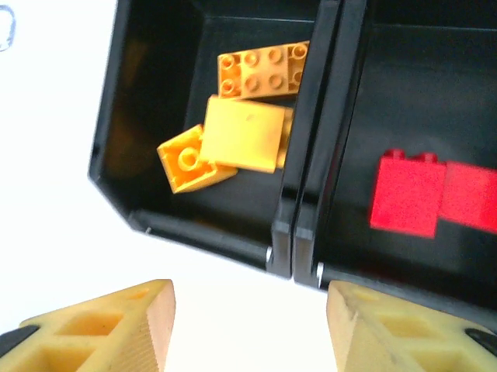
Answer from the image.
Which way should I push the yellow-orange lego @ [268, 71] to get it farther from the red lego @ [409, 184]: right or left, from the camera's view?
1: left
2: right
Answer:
1
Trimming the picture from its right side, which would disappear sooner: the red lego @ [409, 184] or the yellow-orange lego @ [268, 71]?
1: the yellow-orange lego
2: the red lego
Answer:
2
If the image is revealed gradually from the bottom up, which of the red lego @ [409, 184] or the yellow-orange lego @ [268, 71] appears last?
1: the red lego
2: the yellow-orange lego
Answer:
2
